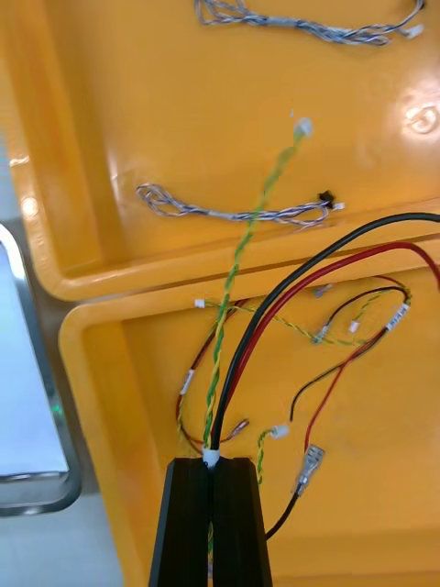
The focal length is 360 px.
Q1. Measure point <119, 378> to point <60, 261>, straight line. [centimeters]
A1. 10.3

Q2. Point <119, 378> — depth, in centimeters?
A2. 28.4

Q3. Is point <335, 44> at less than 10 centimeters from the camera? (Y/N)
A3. N

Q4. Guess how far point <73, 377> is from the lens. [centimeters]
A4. 24.4

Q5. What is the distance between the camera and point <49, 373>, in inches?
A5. 11.3

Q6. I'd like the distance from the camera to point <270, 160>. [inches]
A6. 10.6

